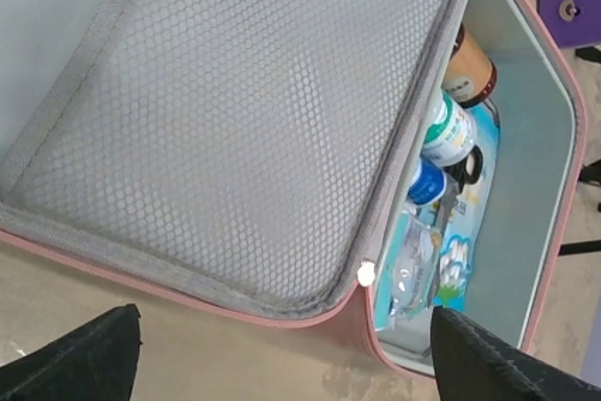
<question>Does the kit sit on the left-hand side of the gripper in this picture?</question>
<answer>Yes</answer>
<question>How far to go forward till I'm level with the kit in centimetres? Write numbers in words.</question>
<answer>Eleven centimetres</answer>
